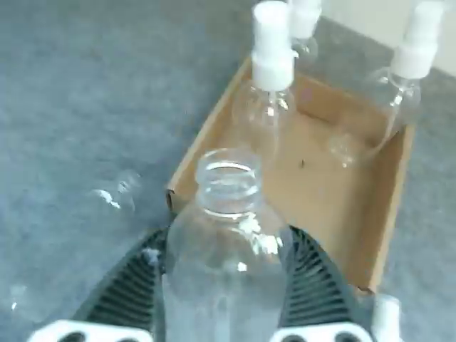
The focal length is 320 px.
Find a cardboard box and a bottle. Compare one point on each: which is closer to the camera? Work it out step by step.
Cardboard box: pixel (345, 206), depth ≈ 27.3 cm
Bottle: pixel (229, 278), depth ≈ 9.5 cm
Compare the depths: 9.5 < 27.3
Answer: bottle
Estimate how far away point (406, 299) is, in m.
0.244
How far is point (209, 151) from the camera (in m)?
0.268
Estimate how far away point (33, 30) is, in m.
0.324
